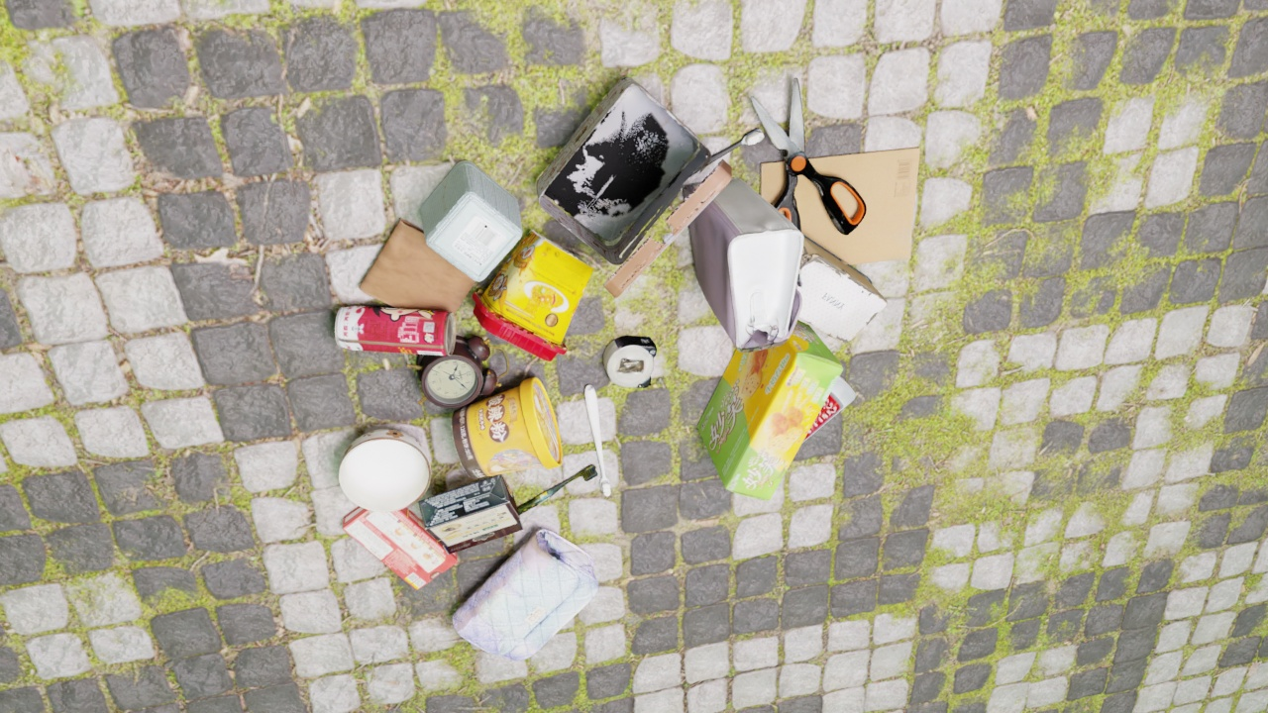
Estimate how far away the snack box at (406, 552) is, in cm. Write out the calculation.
Edges: (356, 507), (438, 575)
Physical span ≈ 14.6 cm
Apparent span = √((438 − 356)² + (575 − 507)²) = 107 px
Focal length ≈ 910 px
Depth = focal length × physical span ÷ apparent span = 910 × 14.6 ÷ 107 = 124.2 cm
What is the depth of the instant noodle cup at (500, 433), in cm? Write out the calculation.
Edges: (453, 438), (557, 419)
Physical span ≈ 13.5 cm
Apparent span = √((557 − 453)² + (438 − 419)²) = 106 px
Depth = focal length × physical span ÷ apparent span = 910 × 13.5 ÷ 106 = 115.9 cm
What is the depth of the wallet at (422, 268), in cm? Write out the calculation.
Edges: (378, 252), (461, 304)
Physical span ≈ 11.7 cm
Apparent span = √((461 − 378)² + (304 − 252)²) = 98 px
Depth = focal length × physical span ÷ apparent span = 910 × 11.7 ÷ 98 = 108.6 cm
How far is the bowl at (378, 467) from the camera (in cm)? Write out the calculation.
Edges: (338, 467), (431, 467)
Physical span ≈ 11.9 cm
Apparent span = 431 − 338 = 93 px
Depth = focal length × physical span ÷ apparent span = 910 × 11.9 ÷ 93 = 116.4 cm
